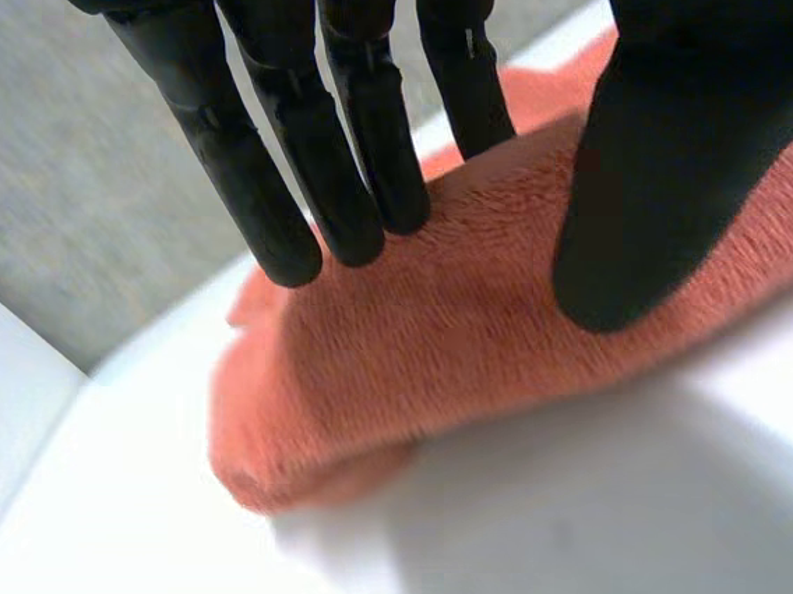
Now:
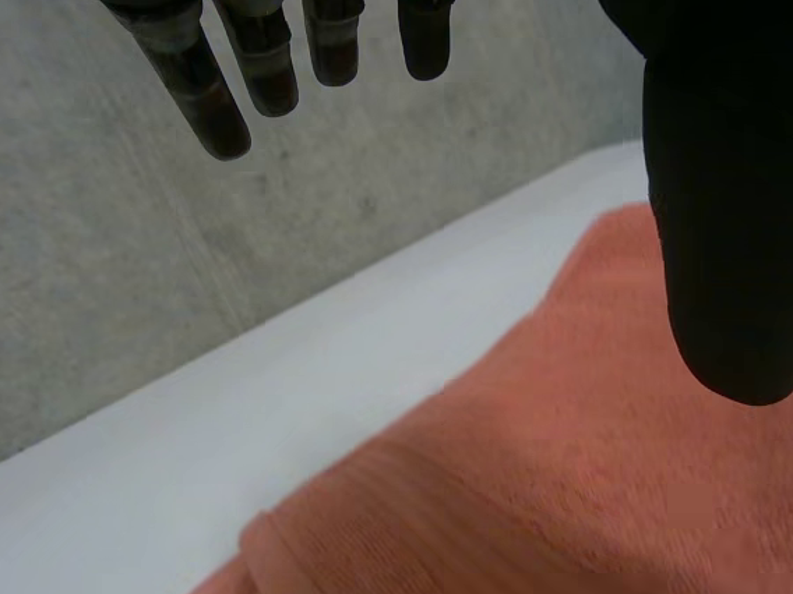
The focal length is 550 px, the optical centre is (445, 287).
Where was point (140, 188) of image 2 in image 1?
out of view
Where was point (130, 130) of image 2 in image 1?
out of view
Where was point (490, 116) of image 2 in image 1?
out of view
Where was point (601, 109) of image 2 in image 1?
out of view
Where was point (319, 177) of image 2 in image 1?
out of view
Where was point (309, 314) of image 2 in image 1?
[542, 51]
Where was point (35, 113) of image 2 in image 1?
out of view
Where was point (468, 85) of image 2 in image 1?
out of view
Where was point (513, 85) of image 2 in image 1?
out of view
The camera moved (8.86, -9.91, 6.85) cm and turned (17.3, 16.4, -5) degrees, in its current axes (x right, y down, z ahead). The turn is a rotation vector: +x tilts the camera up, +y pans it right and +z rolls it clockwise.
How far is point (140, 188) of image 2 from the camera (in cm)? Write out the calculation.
In image 1: out of view, so can't triangulate
Estimated depth: about 56.6 cm
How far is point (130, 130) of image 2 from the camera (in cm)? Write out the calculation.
In image 1: out of view, so can't triangulate
Estimated depth: about 55.7 cm
